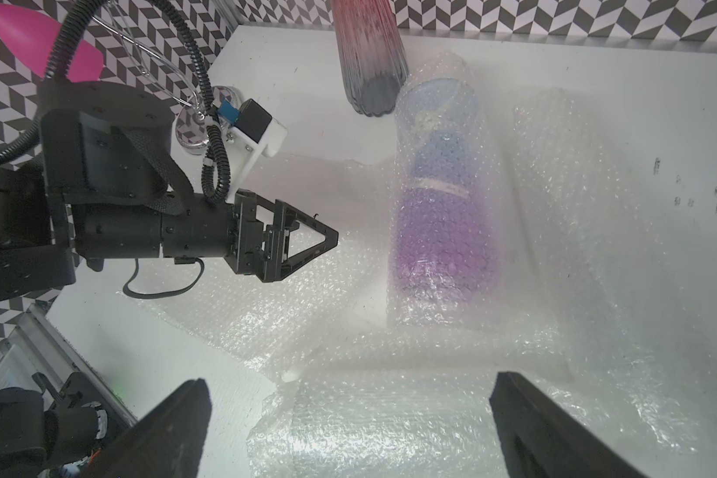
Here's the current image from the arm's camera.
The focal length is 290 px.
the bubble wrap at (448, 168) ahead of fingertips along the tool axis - 23.2 centimeters
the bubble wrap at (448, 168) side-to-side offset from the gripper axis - Right 12.8 centimeters
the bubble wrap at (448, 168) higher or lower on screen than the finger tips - Higher
